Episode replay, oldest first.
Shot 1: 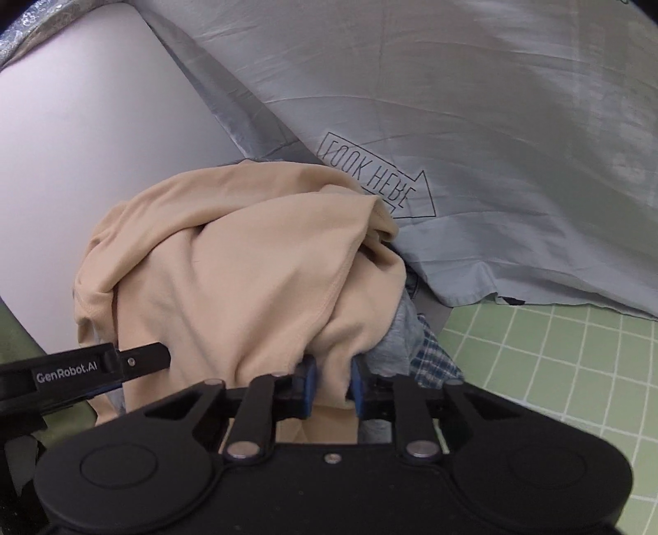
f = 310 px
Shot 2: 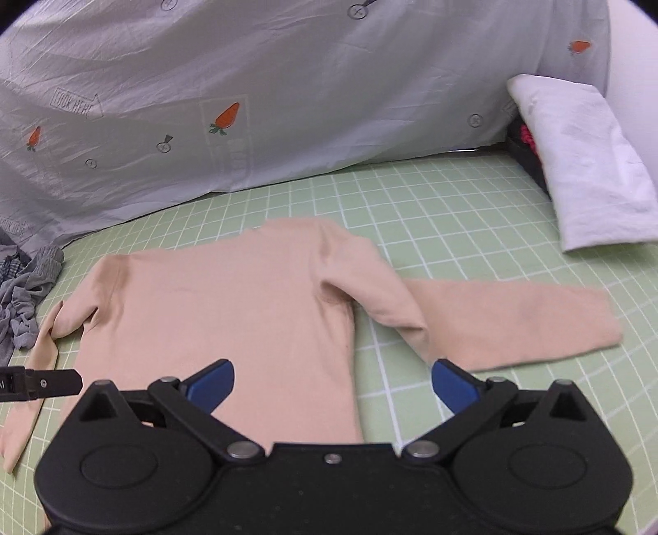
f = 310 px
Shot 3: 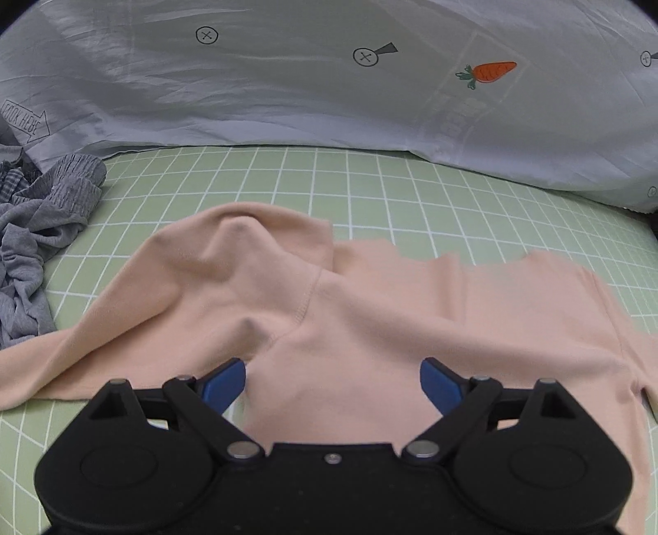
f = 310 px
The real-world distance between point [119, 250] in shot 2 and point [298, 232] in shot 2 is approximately 36.5 cm.
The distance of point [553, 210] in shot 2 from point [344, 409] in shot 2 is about 44.1 cm.
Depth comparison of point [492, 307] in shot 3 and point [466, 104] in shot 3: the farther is point [466, 104] in shot 3.
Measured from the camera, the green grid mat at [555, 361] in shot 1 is 20.7 cm away.
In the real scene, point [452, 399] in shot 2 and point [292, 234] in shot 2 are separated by 34.8 cm, point to point.
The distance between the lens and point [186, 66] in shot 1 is 32.4 cm.
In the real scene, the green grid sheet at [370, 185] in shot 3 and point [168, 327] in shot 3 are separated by 24.8 cm, point to point.
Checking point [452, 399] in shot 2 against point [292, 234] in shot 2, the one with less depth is point [452, 399] in shot 2.
